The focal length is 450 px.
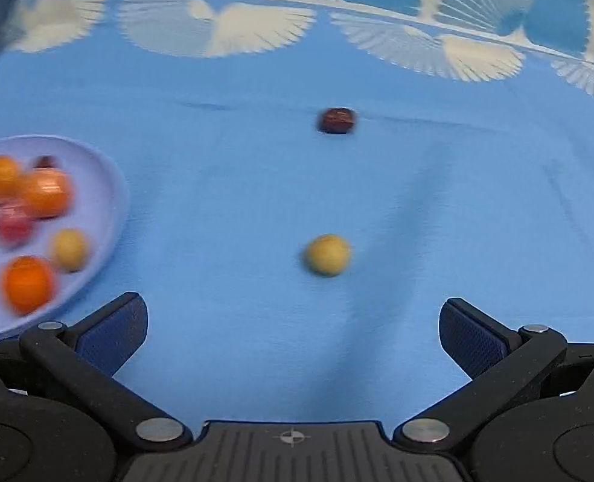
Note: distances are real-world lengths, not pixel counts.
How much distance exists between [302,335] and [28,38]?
1.871 ft

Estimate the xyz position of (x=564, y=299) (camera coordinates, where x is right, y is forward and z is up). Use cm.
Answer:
(18.4, 27.1, -4.5)

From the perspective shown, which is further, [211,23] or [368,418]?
[211,23]

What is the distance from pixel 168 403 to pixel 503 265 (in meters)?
0.23

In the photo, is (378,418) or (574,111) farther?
(574,111)

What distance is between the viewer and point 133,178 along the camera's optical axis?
33.5 centimetres

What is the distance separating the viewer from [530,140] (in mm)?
405

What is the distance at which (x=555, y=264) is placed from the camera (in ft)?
0.96

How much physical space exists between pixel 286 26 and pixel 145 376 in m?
0.47

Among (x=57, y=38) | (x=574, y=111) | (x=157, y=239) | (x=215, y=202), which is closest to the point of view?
(x=157, y=239)

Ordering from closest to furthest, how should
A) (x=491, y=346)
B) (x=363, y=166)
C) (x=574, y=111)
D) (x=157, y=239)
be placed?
(x=491, y=346)
(x=157, y=239)
(x=363, y=166)
(x=574, y=111)

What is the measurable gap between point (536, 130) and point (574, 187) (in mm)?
89

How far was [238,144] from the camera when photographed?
14.61 inches

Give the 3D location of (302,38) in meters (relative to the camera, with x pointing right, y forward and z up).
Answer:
(0.007, 0.520, 0.250)

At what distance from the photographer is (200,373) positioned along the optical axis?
8.96 inches

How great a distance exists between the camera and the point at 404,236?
30.8 cm

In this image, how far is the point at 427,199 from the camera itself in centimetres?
33.7

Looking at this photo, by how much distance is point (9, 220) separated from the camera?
255mm

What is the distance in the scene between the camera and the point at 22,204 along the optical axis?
266mm

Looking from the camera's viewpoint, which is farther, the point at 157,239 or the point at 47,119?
the point at 47,119

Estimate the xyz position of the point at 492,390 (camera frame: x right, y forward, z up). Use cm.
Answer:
(3.3, 7.0, -2.6)

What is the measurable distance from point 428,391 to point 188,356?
13.0cm
